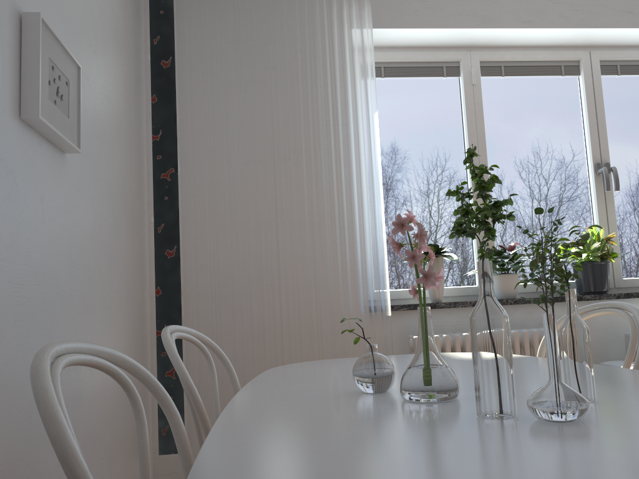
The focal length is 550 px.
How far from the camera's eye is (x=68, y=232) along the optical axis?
1.65 meters

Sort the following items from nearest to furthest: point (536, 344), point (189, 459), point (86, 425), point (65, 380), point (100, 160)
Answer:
point (189, 459) → point (65, 380) → point (86, 425) → point (100, 160) → point (536, 344)

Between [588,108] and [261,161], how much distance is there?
2029mm

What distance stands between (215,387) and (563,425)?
3.32ft

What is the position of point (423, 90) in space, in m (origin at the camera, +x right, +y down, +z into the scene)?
(0.62, -0.95, 3.29)

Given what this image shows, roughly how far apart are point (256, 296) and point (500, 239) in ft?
4.87

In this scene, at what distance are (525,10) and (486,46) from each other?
0.28 metres

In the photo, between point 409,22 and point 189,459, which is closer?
point 189,459

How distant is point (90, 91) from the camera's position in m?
1.92

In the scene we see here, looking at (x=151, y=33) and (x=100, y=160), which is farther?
(x=151, y=33)

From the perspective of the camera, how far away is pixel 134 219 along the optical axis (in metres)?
2.51

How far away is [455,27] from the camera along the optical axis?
3079mm

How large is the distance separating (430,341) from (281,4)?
2.45 meters

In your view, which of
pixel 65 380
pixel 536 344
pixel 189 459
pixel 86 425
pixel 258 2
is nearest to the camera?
pixel 189 459

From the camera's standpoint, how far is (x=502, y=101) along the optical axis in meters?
3.33

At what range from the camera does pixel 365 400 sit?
1.02 metres

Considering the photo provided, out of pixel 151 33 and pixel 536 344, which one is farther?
pixel 151 33

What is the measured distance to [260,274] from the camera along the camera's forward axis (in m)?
2.77

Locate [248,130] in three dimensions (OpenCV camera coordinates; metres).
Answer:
(-0.36, -0.60, 2.81)

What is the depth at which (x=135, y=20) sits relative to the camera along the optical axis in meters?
2.71

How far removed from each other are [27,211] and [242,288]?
144 cm

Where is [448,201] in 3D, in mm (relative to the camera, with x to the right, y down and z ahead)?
(754, -281, 3236)

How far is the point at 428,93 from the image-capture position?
3.29m
